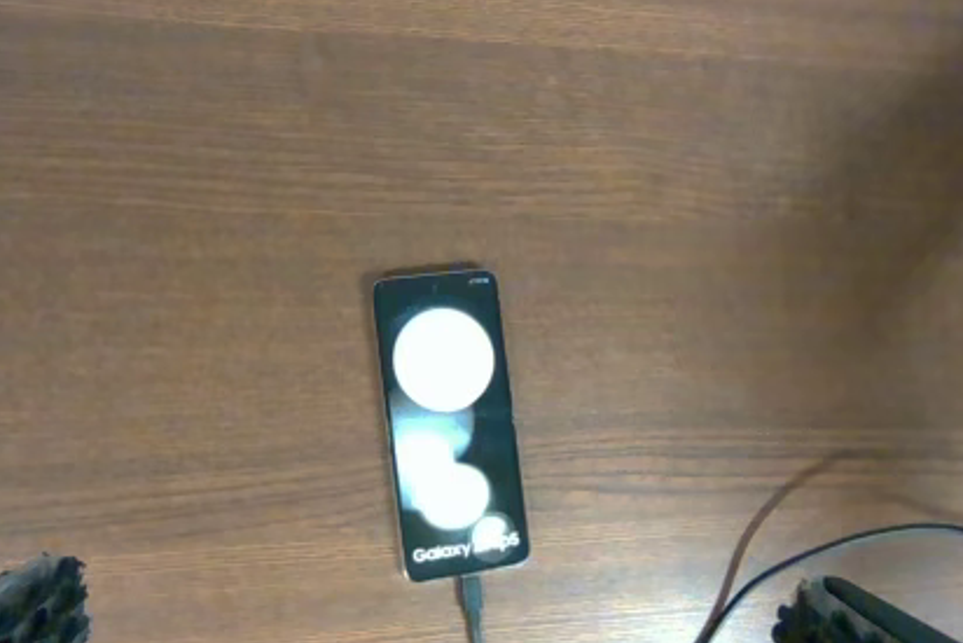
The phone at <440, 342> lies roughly 33 cm from the fingertips.
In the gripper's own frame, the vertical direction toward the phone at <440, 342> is down.
